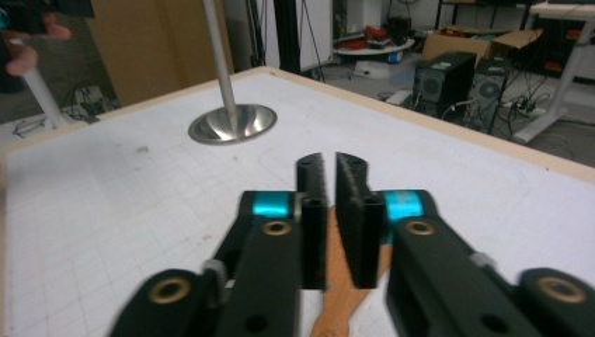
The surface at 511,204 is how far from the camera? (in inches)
12.0 inches

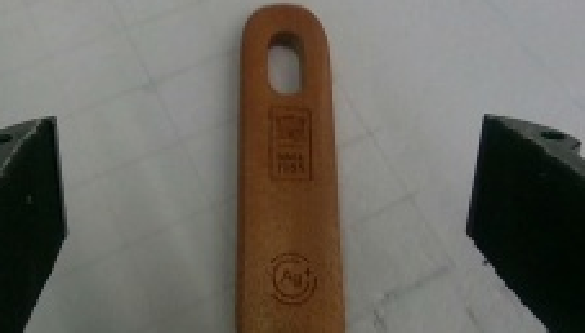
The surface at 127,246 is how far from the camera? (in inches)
5.3 inches

